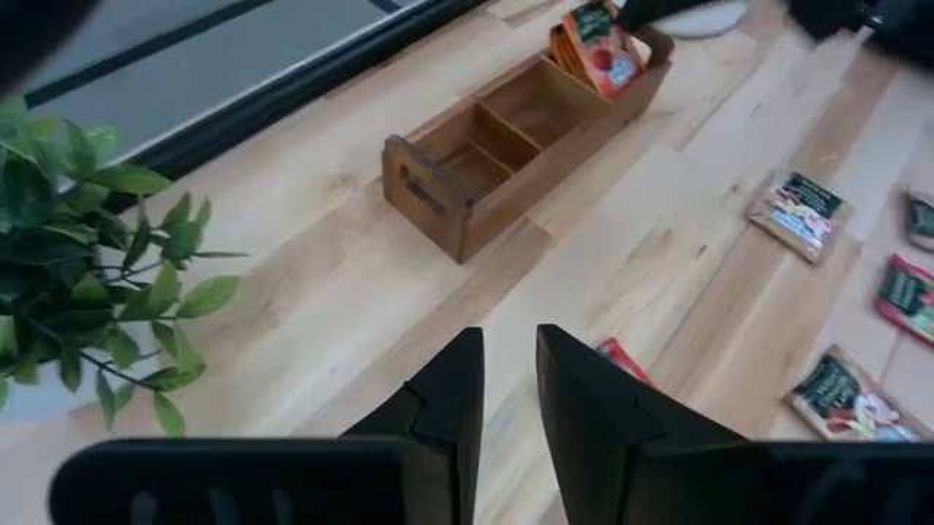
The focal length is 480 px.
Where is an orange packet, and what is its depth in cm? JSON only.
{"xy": [615, 66], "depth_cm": 37.0}
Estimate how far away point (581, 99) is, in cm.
36.3
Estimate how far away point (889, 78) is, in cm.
48.7
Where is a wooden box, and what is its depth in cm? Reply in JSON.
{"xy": [475, 166], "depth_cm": 35.6}
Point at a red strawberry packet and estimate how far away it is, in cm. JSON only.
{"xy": [907, 290], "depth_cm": 34.5}
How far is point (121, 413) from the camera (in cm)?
25.3
